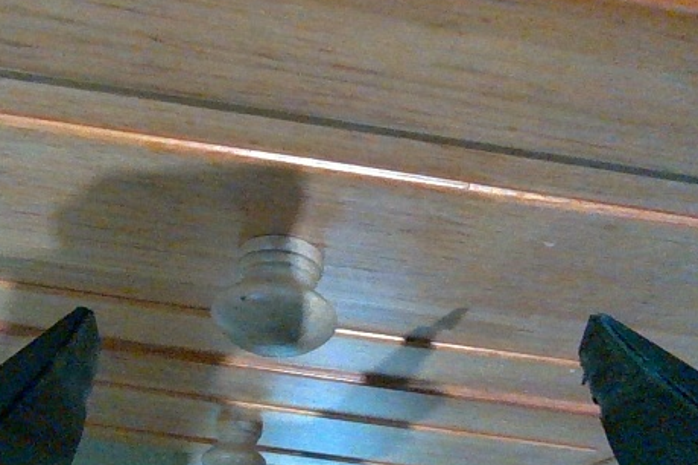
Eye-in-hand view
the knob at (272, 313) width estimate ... 0.02 m
